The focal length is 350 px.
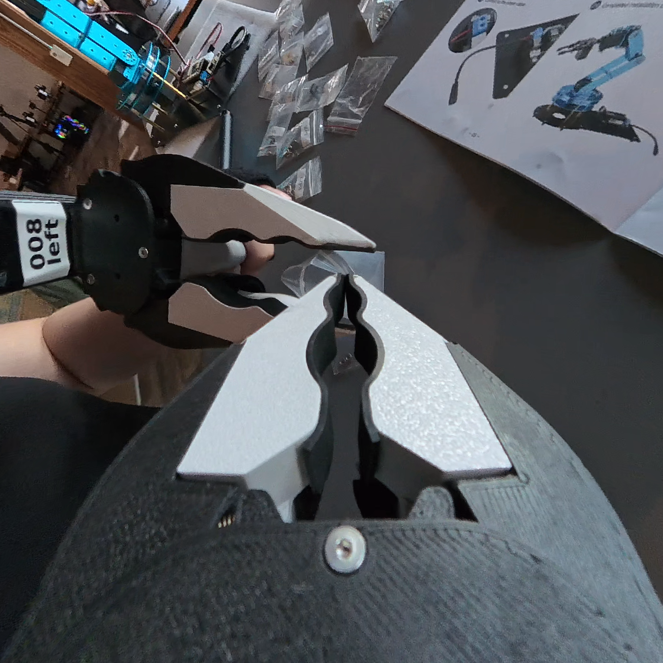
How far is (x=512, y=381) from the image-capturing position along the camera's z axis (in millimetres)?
170

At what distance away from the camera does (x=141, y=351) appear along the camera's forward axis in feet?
1.12

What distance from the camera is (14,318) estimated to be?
2604mm

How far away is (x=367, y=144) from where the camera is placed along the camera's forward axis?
277 millimetres

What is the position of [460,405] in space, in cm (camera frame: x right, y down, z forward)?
(2.9, 1.6, 7.7)

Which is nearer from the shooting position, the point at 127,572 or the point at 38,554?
the point at 127,572

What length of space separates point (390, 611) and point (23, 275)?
0.658 feet

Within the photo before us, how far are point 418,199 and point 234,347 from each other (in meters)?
0.19

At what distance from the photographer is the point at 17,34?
2.60 metres

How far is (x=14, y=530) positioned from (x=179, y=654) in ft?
0.76

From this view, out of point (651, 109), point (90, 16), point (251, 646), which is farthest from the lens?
point (90, 16)

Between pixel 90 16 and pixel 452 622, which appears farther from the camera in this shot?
pixel 90 16

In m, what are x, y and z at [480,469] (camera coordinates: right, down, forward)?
(0.028, 0.025, 0.065)

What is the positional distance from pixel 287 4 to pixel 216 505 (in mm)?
589

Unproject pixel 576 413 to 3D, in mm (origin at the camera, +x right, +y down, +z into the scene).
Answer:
(108, 35, 150)

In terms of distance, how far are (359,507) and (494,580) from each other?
17.5cm

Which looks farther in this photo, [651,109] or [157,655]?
[651,109]

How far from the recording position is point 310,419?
76 millimetres

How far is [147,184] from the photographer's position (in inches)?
6.93

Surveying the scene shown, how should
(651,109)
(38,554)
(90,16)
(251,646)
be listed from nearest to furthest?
(251,646) < (651,109) < (38,554) < (90,16)

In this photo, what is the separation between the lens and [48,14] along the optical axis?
486mm

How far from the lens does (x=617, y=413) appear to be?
14.1cm

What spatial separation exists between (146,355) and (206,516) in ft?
1.08
